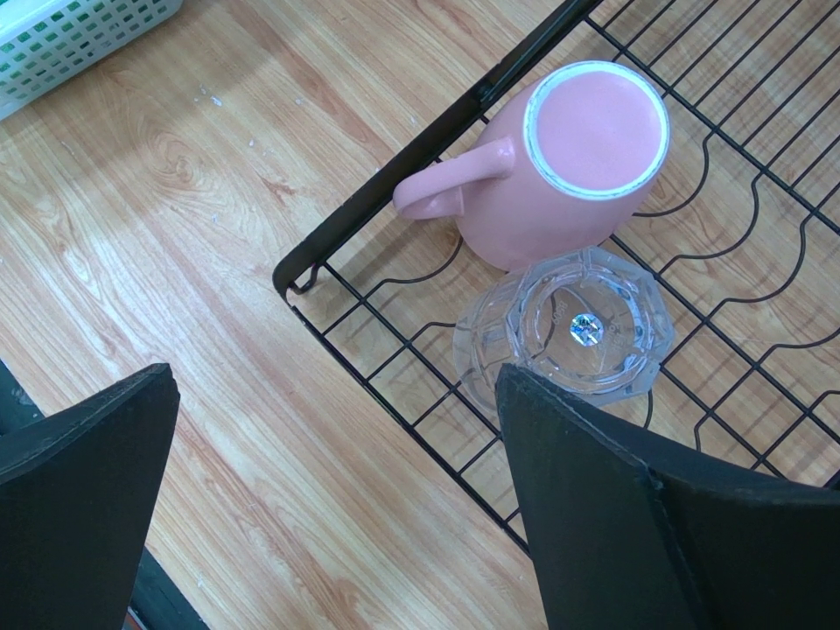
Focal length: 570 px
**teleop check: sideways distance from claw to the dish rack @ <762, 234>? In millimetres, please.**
right 258

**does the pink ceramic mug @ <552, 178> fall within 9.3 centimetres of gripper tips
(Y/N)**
N

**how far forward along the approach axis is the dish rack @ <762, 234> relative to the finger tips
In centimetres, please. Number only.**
17.1

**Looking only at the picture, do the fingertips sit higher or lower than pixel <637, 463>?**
higher

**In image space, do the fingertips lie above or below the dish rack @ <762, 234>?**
below

